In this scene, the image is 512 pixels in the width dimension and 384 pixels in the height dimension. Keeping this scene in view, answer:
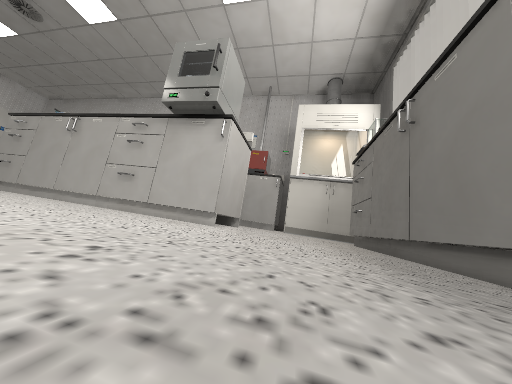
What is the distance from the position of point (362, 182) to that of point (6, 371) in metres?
1.925

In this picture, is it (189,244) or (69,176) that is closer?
(189,244)

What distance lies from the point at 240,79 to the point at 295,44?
188.5 cm

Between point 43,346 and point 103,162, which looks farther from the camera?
point 103,162

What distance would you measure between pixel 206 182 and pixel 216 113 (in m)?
0.594

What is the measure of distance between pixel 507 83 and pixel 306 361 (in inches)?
35.49

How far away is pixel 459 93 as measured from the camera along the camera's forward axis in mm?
683

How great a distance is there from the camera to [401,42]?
2.647 metres

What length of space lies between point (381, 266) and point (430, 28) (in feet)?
9.122

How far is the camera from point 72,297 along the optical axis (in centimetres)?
12.0

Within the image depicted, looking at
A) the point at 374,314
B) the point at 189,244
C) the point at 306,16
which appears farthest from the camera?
the point at 306,16

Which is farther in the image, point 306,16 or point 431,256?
point 306,16

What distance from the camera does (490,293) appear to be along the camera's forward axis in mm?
372

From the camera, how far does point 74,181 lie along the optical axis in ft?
5.616

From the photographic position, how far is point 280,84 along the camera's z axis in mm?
3768

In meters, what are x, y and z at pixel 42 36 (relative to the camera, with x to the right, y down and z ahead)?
(-4.100, -2.986, 3.499)

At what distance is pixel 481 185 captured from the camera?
0.561 m

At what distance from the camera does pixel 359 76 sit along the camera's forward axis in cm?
330.2

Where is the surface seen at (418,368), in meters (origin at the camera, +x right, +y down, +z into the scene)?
(0.092, 0.099, 0.103)

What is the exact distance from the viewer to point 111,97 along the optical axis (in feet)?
17.018

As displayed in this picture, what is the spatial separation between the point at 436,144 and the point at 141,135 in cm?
202.9

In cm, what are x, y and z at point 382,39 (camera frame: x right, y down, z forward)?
(183.7, -221.5, 264.6)

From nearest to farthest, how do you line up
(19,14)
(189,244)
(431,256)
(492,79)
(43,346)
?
(43,346)
(189,244)
(492,79)
(431,256)
(19,14)
